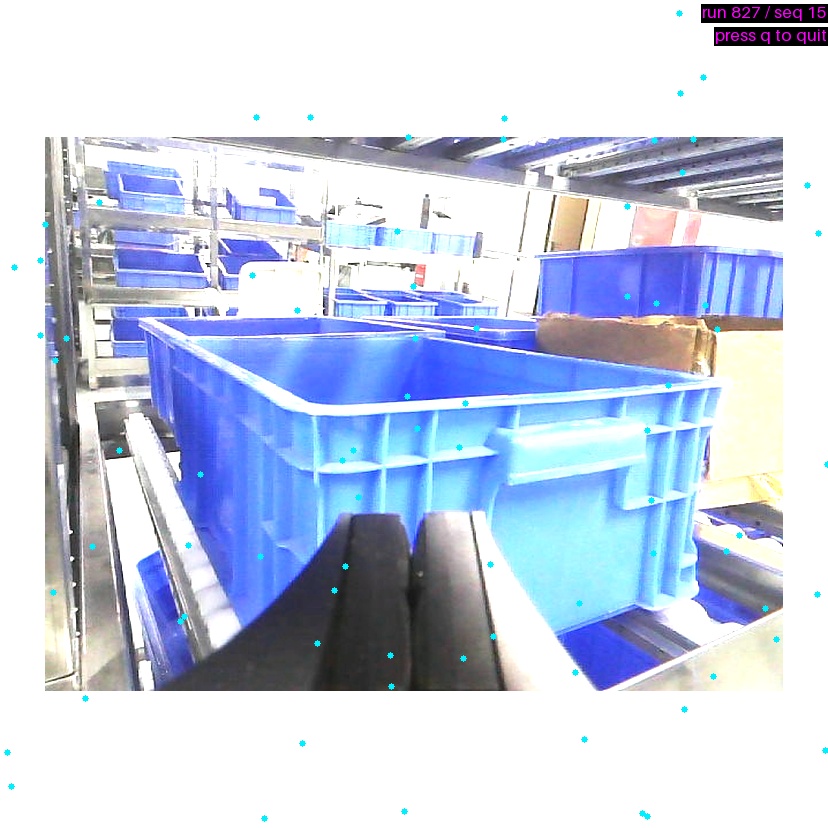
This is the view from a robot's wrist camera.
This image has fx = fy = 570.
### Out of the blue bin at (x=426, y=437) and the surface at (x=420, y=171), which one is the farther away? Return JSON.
{"value": "surface at (x=420, y=171)"}

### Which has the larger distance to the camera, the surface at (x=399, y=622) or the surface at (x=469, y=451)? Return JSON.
{"value": "surface at (x=469, y=451)"}

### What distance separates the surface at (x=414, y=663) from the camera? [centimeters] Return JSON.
{"value_cm": 7.3}

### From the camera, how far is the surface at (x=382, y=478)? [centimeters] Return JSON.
{"value_cm": 26.8}

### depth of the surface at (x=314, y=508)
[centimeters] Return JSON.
{"value_cm": 26.6}

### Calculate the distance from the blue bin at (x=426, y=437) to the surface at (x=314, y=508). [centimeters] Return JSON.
{"value_cm": 6.4}

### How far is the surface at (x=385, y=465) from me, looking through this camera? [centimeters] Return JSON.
{"value_cm": 26.8}

